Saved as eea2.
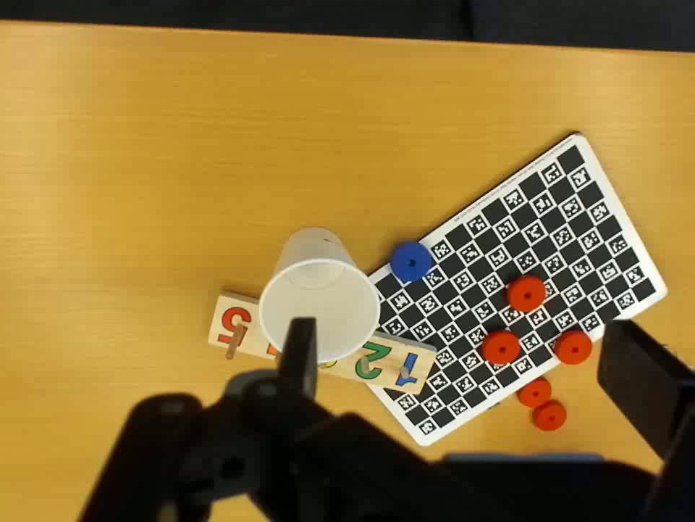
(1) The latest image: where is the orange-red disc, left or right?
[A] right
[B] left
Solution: A
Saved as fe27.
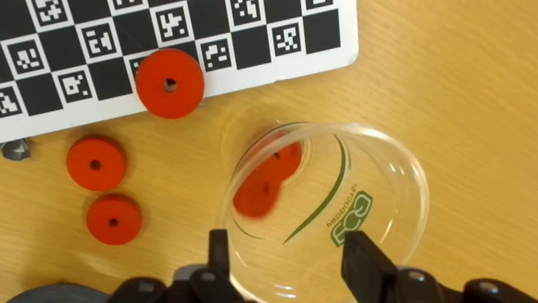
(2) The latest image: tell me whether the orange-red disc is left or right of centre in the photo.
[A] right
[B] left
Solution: B
